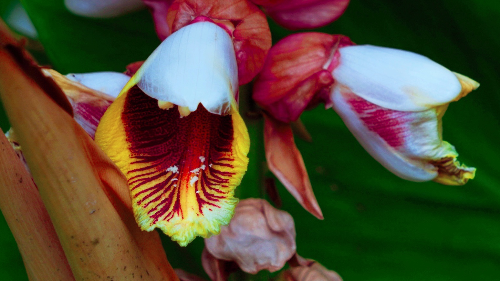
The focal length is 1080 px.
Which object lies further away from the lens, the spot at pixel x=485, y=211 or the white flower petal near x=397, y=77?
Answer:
spot at pixel x=485, y=211
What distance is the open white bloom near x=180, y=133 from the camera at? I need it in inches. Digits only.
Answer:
10.1
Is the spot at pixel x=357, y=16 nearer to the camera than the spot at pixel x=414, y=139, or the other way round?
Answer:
spot at pixel x=414, y=139
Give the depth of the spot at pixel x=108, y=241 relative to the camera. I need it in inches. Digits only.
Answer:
9.6
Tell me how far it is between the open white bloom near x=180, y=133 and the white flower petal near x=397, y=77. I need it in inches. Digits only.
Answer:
2.1
